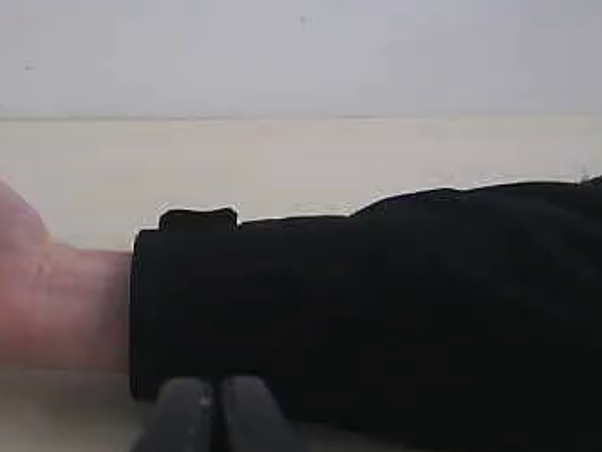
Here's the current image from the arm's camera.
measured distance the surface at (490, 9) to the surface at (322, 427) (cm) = 40
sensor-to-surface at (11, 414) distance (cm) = 40
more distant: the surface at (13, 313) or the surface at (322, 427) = surface at (322, 427)
